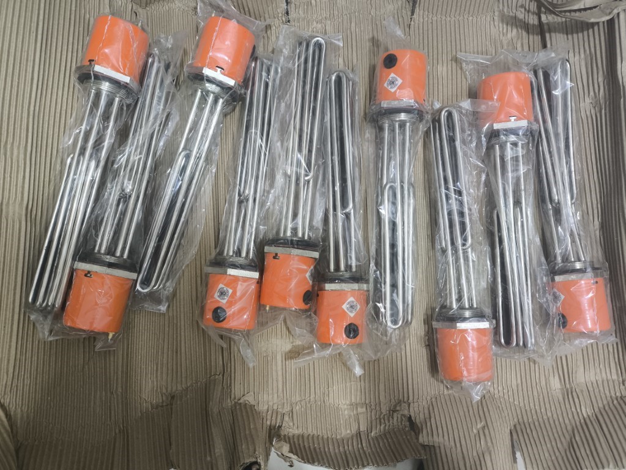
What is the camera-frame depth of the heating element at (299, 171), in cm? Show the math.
Edge pixels: (318, 36), (283, 308)
Actual size across the line of sight: about 40.9 cm
Size in the image = sqrt((318 - 283)^2 + (308 - 36)^2) = 274 px
Focal length: about 450 px
Distance = focal length * actual size / size in the image = 450 * 40.9 / 274 = 67.2 cm
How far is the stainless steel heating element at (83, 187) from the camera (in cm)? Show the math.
Edge pixels: (108, 70), (56, 313)
Actual size across the line of sight: about 34.8 cm
Size in the image = sqrt((108 - 56)^2 + (313 - 70)^2) = 249 px
Distance = focal length * actual size / size in the image = 450 * 34.8 / 249 = 62.9 cm
